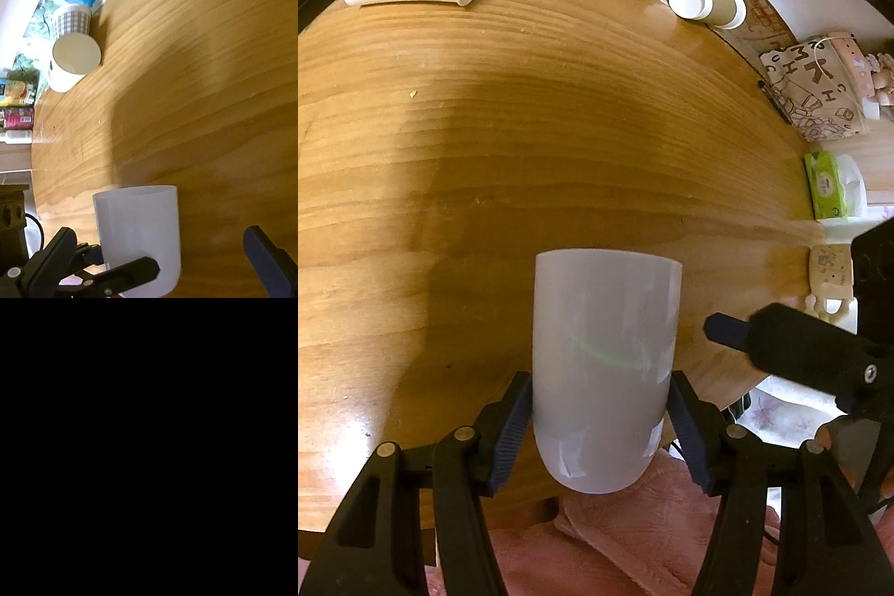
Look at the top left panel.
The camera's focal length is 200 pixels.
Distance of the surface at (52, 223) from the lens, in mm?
422 mm
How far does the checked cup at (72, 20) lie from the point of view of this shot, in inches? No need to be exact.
10 in
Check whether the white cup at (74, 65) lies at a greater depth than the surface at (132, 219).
yes
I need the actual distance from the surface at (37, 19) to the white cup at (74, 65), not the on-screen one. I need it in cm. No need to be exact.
28 cm
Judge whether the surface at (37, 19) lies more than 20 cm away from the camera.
yes
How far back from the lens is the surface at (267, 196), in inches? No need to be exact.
4 in
